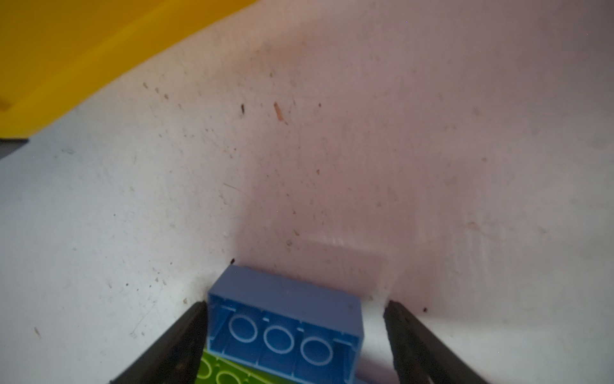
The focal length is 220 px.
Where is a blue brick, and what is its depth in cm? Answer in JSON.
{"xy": [286, 325], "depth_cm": 8.7}
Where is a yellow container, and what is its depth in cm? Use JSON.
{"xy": [69, 43], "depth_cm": 6.1}
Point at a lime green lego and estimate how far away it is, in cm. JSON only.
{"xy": [218, 371], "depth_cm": 10.5}
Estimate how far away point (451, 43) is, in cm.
7.2
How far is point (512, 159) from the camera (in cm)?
7.6
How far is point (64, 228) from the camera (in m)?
0.132
